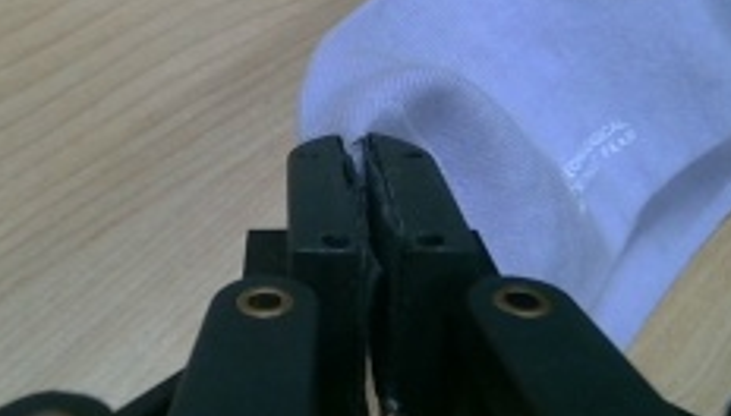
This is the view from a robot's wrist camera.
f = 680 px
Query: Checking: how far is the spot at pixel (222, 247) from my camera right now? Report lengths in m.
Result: Roughly 0.180 meters
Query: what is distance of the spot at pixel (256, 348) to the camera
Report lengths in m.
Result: Roughly 0.066 meters
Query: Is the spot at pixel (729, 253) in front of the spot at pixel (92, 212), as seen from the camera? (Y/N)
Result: N
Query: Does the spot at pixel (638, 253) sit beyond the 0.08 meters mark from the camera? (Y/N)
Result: Y
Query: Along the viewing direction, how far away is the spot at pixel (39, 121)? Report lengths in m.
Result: Roughly 0.185 meters
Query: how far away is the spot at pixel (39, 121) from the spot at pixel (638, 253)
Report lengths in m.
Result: Roughly 0.171 meters
